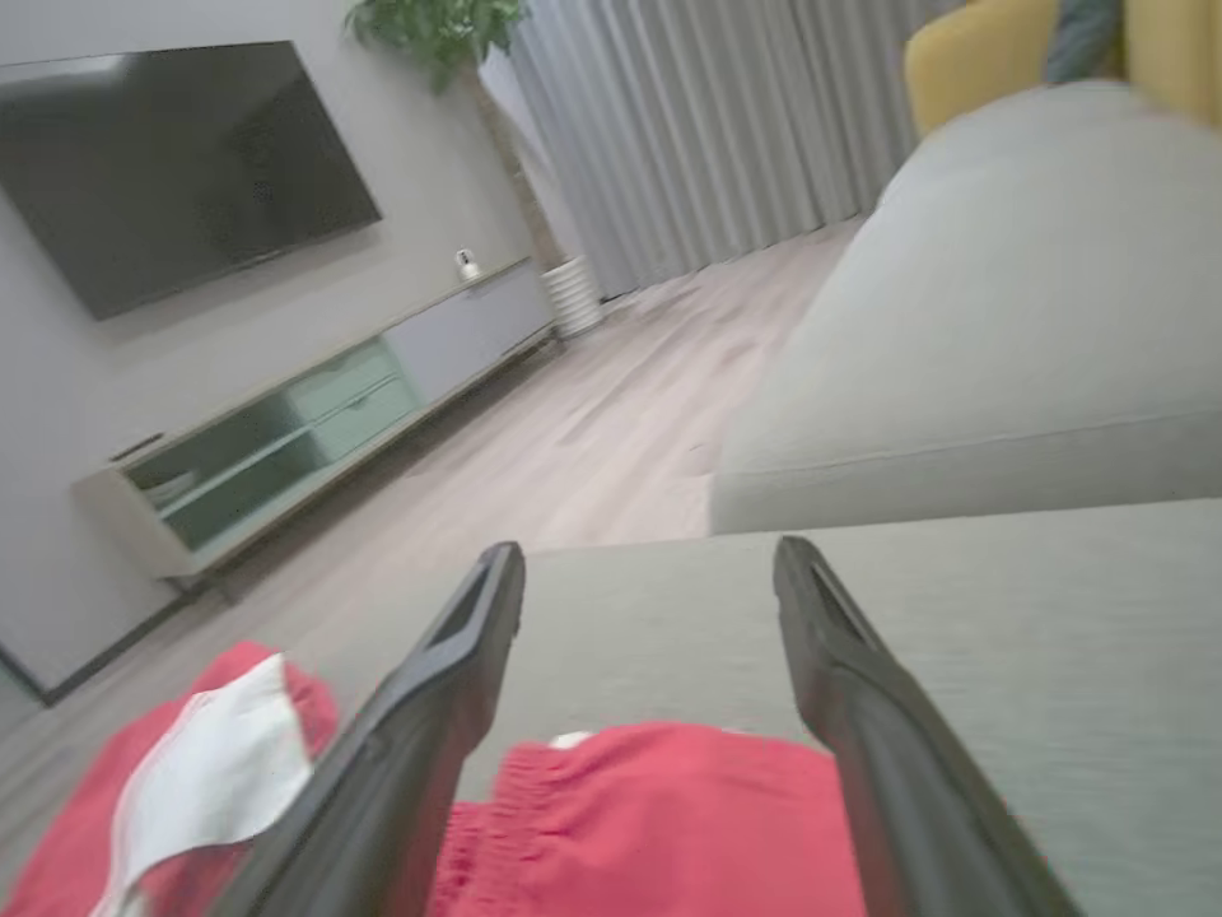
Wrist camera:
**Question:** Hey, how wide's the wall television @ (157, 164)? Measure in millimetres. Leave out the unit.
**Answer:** 738

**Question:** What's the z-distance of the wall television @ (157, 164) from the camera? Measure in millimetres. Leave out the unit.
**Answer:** 1973

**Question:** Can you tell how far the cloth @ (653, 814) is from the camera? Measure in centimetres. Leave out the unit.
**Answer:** 16.7

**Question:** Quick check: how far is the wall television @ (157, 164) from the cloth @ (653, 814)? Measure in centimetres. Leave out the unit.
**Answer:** 267.6

